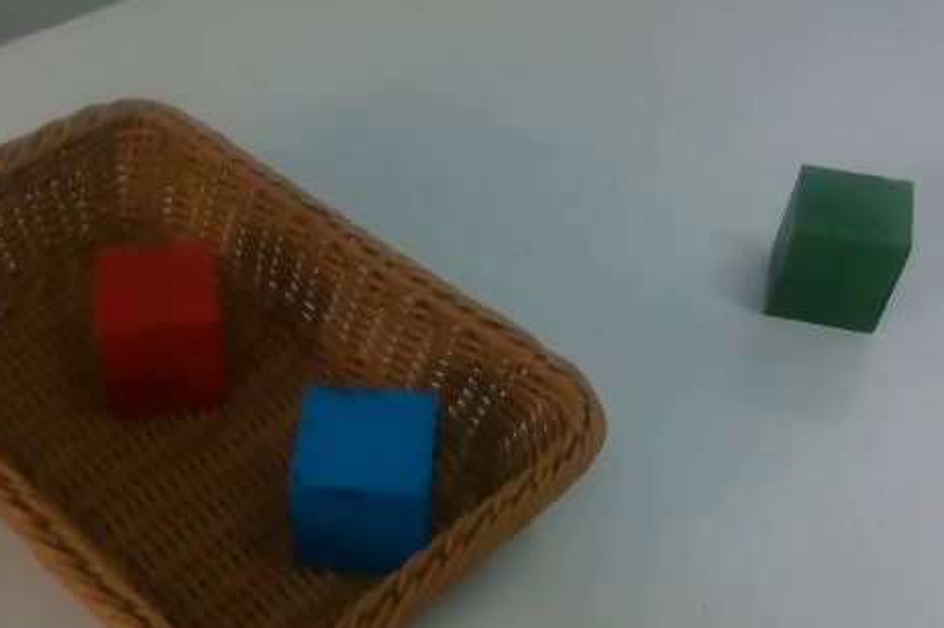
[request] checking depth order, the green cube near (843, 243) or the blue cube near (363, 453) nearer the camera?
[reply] blue cube
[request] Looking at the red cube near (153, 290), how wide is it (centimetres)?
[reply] 4.7
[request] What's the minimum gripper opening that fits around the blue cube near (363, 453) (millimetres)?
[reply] 49
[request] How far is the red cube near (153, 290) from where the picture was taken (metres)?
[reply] 0.497
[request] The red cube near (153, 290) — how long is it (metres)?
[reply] 0.067
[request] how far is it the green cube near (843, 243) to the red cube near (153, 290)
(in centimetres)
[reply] 29.2
